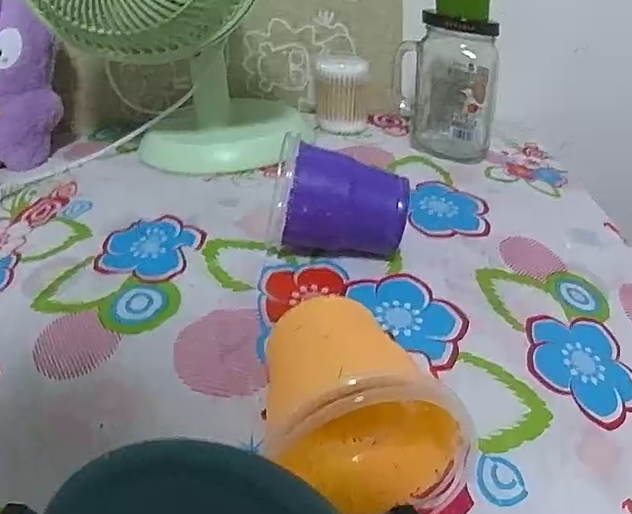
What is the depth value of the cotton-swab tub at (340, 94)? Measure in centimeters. About 50.1 cm.
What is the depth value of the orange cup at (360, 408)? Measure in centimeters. About 15.5 cm.
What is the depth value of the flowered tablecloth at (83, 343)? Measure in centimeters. About 25.4 cm.
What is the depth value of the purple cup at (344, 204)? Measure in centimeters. About 29.6 cm.
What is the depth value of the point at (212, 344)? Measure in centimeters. About 25.6 cm.
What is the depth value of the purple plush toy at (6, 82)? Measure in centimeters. About 43.7 cm.
